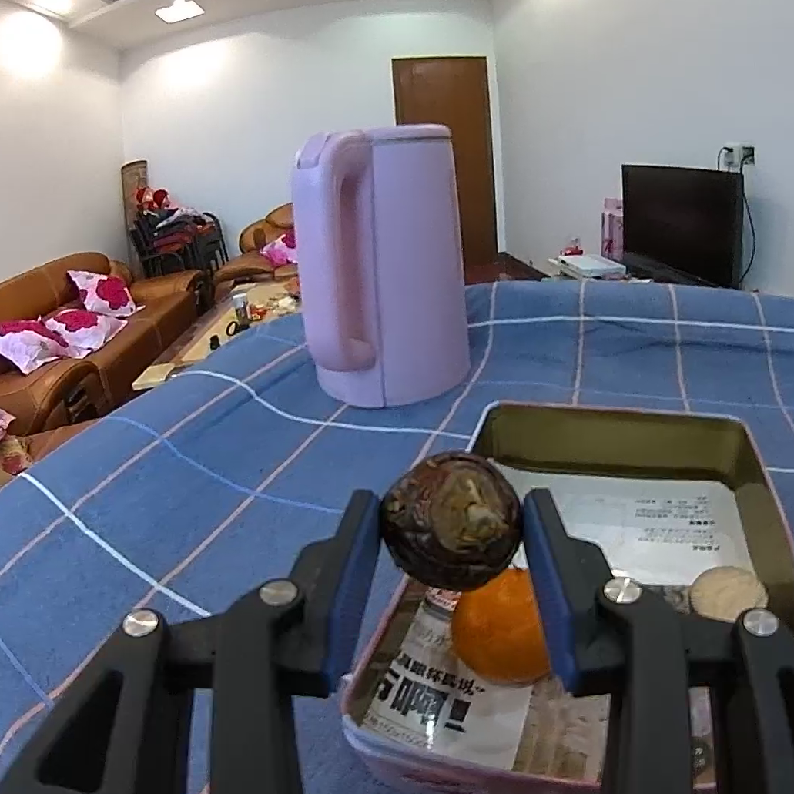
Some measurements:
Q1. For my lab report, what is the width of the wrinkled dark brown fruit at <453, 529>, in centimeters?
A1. Maybe 3.4 centimeters.

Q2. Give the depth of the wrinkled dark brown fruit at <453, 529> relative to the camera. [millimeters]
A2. I'd say 108 millimeters.

